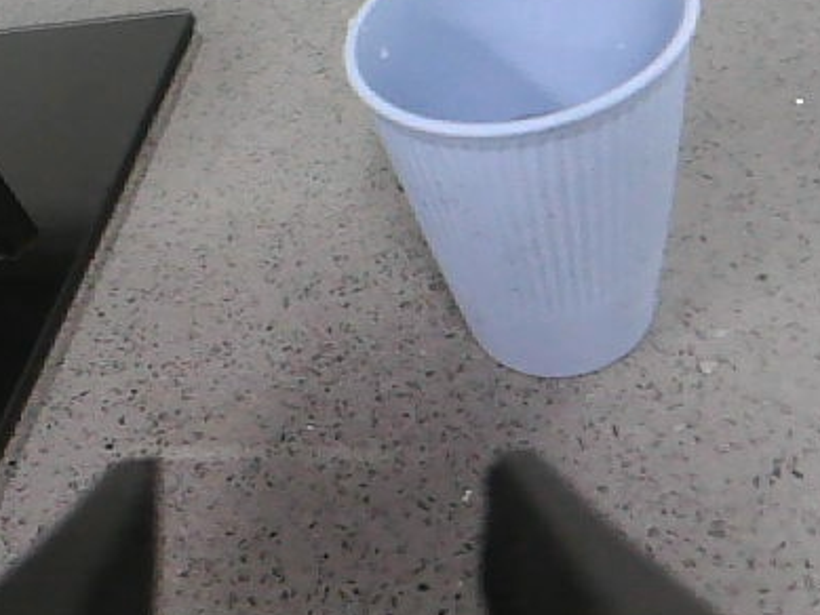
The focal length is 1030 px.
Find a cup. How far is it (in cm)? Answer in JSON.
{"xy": [538, 146], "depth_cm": 21.9}
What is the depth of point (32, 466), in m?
0.334
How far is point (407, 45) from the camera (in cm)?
27.1
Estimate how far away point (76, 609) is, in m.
0.089
